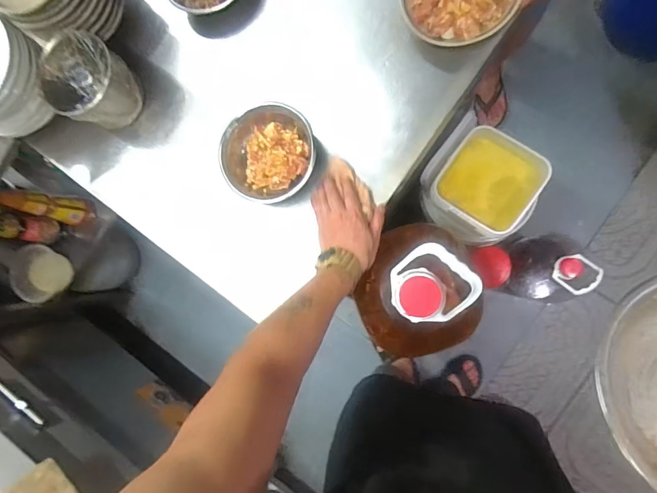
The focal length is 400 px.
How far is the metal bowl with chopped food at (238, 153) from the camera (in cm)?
75.5
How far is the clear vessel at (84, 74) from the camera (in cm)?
78.0
